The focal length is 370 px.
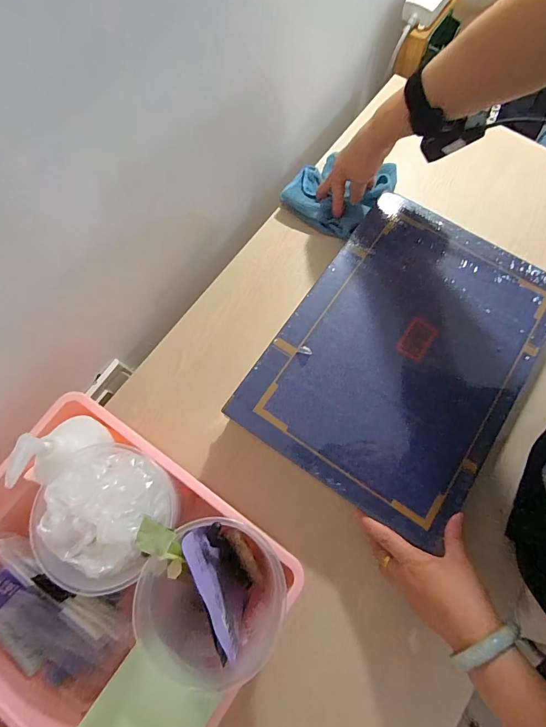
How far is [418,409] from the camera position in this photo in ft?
1.40

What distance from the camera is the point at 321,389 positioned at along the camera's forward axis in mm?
442

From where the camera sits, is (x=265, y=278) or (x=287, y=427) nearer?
(x=287, y=427)

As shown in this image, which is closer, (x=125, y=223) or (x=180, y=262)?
(x=125, y=223)

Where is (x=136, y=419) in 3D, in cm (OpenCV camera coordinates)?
(-18.1, 7.4, 50.7)

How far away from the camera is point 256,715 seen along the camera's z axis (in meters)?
0.42

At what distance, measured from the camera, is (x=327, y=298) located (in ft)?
1.55

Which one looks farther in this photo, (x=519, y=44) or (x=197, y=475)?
(x=197, y=475)

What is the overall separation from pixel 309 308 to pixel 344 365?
0.09 metres

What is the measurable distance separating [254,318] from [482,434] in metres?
0.33

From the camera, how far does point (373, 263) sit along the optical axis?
1.580 feet

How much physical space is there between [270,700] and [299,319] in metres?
0.44

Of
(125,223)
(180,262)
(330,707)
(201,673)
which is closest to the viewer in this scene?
(201,673)

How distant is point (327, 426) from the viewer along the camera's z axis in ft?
1.41

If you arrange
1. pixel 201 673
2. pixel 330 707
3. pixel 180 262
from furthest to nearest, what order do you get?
pixel 180 262 > pixel 330 707 > pixel 201 673

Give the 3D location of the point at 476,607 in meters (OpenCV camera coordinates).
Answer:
(0.178, 0.213, 0.318)

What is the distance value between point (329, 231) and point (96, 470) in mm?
454

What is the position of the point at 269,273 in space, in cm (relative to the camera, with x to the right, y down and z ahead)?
(-0.5, -13.6, 56.4)

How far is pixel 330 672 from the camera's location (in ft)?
1.41

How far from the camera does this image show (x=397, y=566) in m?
0.37

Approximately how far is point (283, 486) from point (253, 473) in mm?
44

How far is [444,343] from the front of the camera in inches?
17.65

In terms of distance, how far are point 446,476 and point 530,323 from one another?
0.728 ft
